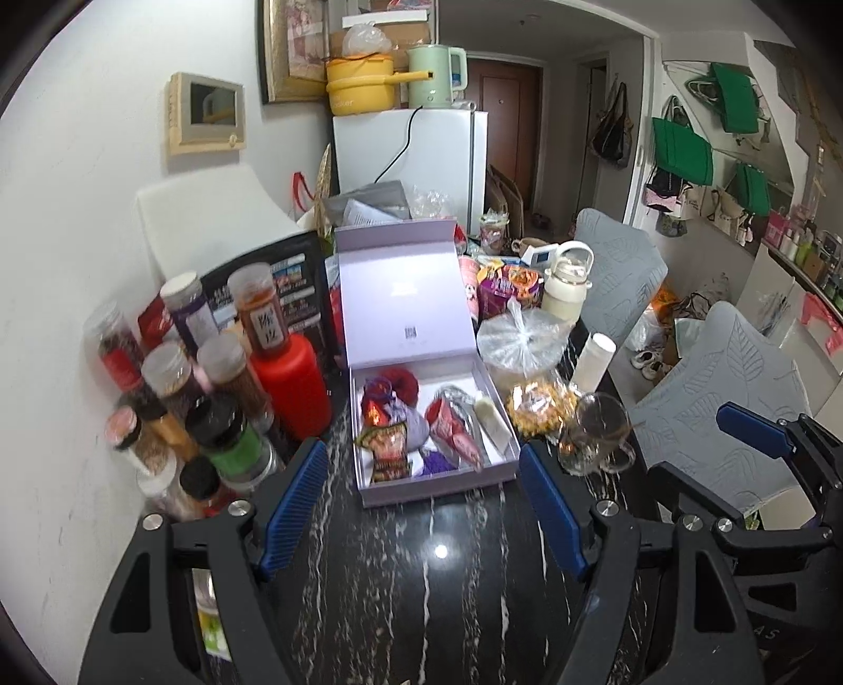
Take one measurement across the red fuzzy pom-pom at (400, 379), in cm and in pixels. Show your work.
Real size: about 6.9 cm
Opposite edges: (391, 368), (417, 401)
Size in the image = sqrt((417 - 391)^2 + (401 - 368)^2) = 42 px
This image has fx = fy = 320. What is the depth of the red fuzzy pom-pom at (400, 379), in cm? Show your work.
Depth = focal length * real size / size in the image = 320 * 6.9 / 42 = 52.6 cm
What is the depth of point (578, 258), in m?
0.615
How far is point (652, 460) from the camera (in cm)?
57.4
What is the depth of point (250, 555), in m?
0.066
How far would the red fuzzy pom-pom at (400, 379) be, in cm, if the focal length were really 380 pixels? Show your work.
Depth = focal length * real size / size in the image = 380 * 6.9 / 42 = 62.4 cm
